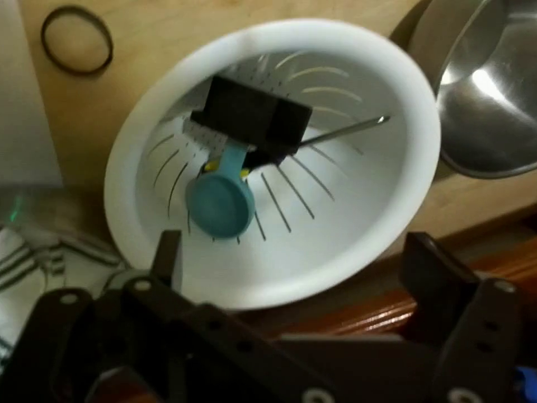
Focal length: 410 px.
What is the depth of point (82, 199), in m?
0.427
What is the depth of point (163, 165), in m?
0.432
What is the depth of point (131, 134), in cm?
27.2
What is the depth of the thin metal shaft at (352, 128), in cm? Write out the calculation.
Actual span: about 8.1 cm
Edges: (299, 145), (390, 117)
Span in pixels = sqrt((390 - 299)^2 + (145 - 117)^2) = 95 px
Depth = focal length * actual span / span in pixels = 410 * 8.1 / 95 = 35.0 cm
